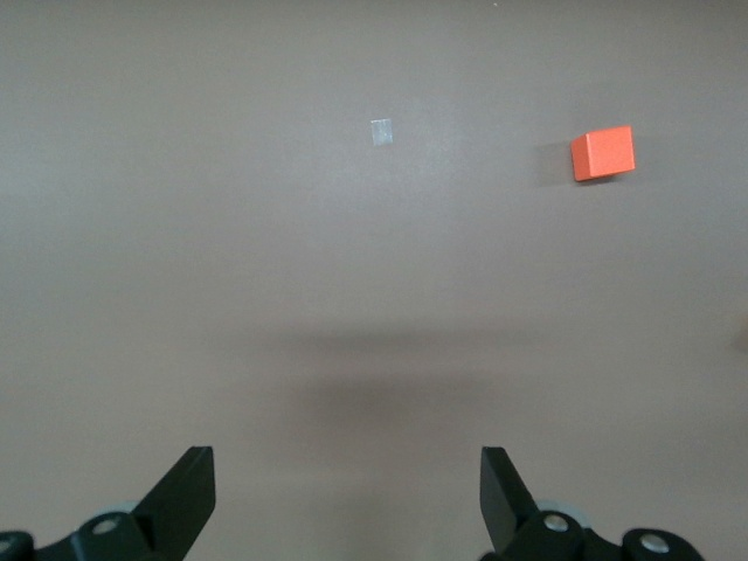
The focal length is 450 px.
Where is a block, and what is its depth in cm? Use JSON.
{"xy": [601, 152], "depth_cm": 50.1}
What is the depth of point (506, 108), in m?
0.543
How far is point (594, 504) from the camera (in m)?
0.596
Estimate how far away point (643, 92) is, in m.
0.533
